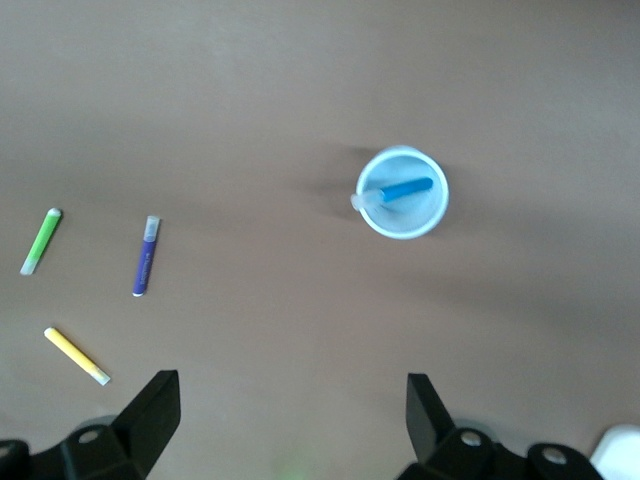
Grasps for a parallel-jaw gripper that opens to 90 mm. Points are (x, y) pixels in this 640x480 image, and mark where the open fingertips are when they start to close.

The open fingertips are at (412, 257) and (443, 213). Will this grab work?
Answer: No

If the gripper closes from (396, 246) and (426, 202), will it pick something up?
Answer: No

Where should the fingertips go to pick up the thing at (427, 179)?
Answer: [[371, 236], [402, 181]]

